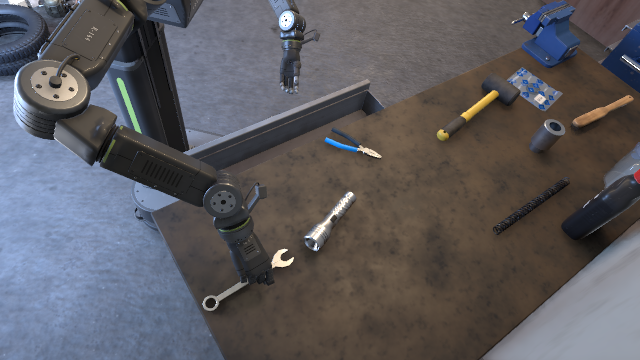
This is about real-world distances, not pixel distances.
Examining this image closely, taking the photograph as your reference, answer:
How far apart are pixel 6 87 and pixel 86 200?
863mm

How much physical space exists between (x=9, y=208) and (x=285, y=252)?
154.8 cm

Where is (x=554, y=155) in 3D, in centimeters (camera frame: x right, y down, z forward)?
(65.4, -6.8, 114.0)

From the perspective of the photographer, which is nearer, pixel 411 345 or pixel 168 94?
pixel 411 345

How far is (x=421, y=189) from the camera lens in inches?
39.98

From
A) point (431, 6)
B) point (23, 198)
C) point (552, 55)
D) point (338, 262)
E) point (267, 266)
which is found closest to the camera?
point (267, 266)

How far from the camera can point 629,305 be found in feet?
1.529

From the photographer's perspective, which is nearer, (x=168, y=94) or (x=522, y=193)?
(x=522, y=193)

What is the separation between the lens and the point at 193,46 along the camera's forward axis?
2474 mm

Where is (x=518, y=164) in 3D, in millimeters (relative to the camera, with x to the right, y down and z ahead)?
(536, -42, 1104)

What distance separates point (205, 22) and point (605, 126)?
226.8cm

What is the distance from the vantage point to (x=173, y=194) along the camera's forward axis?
26.46 inches

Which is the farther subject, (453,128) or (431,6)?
(431,6)

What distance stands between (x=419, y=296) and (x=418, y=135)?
449 millimetres

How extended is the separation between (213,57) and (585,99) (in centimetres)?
193.1

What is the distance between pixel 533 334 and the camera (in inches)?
26.93

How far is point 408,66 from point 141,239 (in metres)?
1.877

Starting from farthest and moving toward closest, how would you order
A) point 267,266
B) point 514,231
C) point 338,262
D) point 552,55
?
point 552,55 > point 514,231 > point 338,262 > point 267,266

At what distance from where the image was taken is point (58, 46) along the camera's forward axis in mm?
625

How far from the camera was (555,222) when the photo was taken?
3.325 ft

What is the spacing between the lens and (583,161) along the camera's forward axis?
1.142 m

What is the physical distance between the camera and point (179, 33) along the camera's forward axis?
2.521 meters

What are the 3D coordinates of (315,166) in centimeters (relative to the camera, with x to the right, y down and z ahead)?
(-1.1, -3.3, 101.2)
